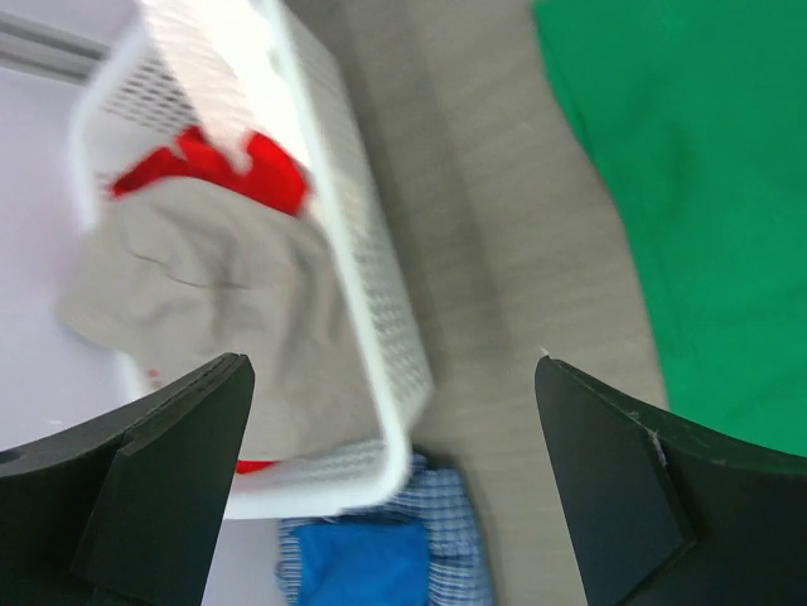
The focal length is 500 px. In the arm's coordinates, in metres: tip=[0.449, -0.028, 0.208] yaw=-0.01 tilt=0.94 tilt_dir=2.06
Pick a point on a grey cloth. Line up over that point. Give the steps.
Grey cloth: pixel (192, 274)
Spot straight below the gripper: (562, 311)
Error right in the image ≈ -0.188 m
Error up in the image ≈ 0.023 m
Image right, in the arm's axes = (cos(yaw), sin(yaw)) = (cos(-0.01), sin(-0.01)) = (1.000, -0.010)
Image up, in the arm's axes = (-sin(yaw), cos(yaw)) = (0.010, 1.000)
Move = error right × image right + error up × image up = -0.188 × (1.000, -0.010) + 0.023 × (0.010, 1.000) = (-0.188, 0.025) m
Goal = tip + move = (0.449, -0.028) + (-0.188, 0.025) = (0.261, -0.003) m
Length of the move = √((-0.188)² + 0.025²) = 0.190 m
Lined up already (within 0.02 m)? 0.190 ≥ 0.02, so no
